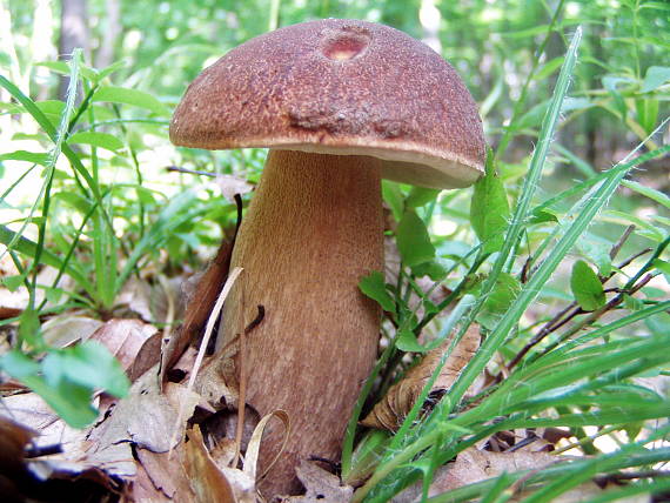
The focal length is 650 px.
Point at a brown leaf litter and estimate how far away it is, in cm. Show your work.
Position in the image: (419, 380)
Edges: (369, 427), (478, 333)
Span in pixels = √((478 − 369)² + (427 − 333)²) = 144 px
Physical span ≈ 4.6 cm
Distance from the camera = focal length × physical span ÷ span in pixels = 650 × 4.6 ÷ 144 = 20.8 cm
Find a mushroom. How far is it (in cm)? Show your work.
Position in the image: (322, 206)
Edges: (280, 491), (350, 22)
Span in pixels = √((350 − 280)² + (491 − 22)²) = 474 px
Physical span ≈ 15.3 cm
Distance from the camera = focal length × physical span ÷ span in pixels = 650 × 15.3 ÷ 474 = 21.0 cm
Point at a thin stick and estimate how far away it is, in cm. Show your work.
Position in the image: (203, 347)
Edges: (168, 457), (236, 267)
Span in pixels = √((236 − 168)² + (457 − 267)²) = 202 px
Physical span ≈ 6.1 cm
Distance from the camera = focal length × physical span ÷ span in pixels = 650 × 6.1 ÷ 202 = 19.6 cm
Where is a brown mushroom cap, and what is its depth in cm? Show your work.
Position in the image: (339, 101)
Edges: (191, 85), (480, 120)
Span in pixels = √((480 − 191)² + (120 − 85)²) = 291 px
Physical span ≈ 8.4 cm
Distance from the camera = focal length × physical span ÷ span in pixels = 650 × 8.4 ÷ 291 = 18.8 cm
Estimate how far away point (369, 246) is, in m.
0.225
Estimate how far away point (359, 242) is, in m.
0.222
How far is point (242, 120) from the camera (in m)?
0.182
